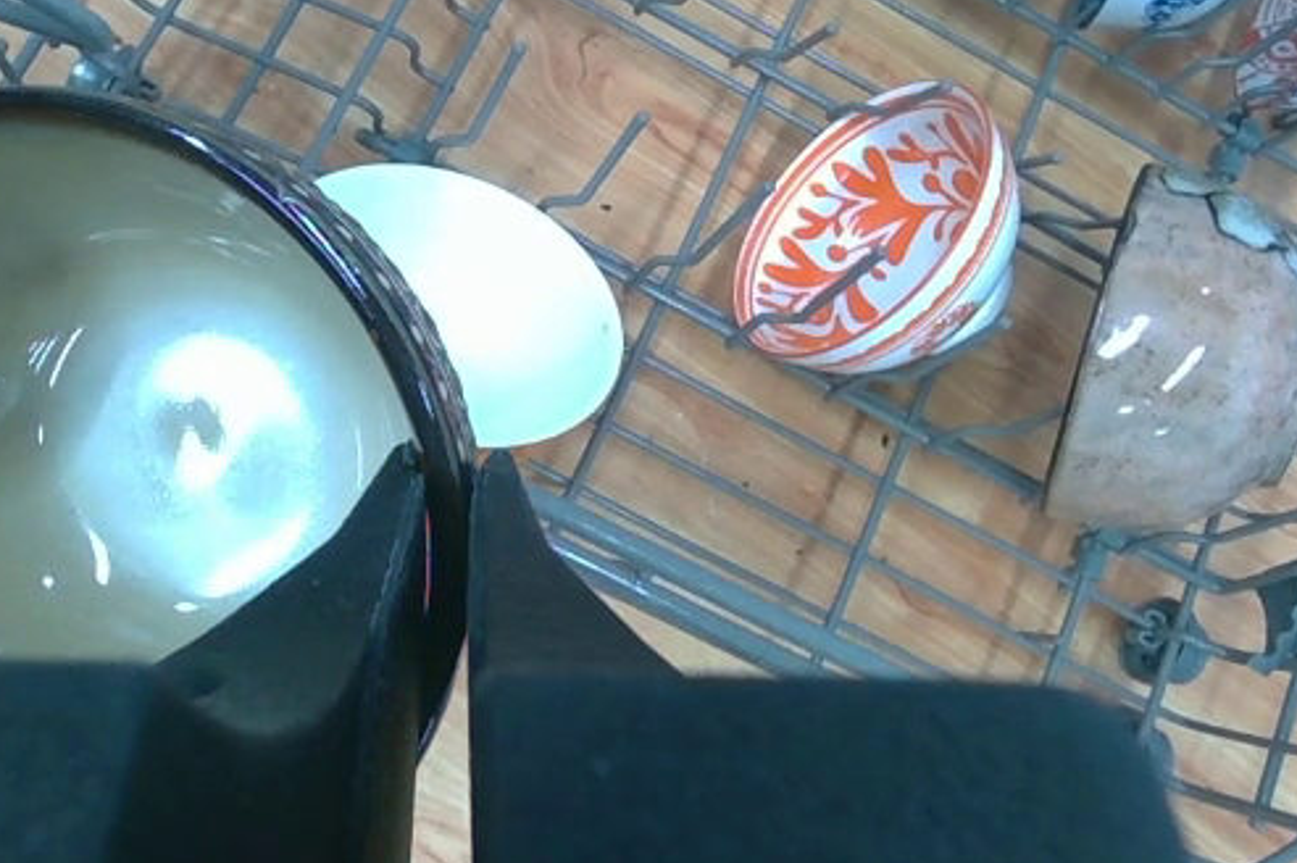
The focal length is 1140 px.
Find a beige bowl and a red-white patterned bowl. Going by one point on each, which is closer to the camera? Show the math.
Beige bowl: at (1195, 393), depth ≈ 33.9 cm
Red-white patterned bowl: at (893, 185), depth ≈ 44.1 cm
Comparison: 33.9 < 44.1
Closer to the camera: beige bowl
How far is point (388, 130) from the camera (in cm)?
45.5
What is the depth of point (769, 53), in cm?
48.2
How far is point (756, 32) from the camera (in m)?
0.493
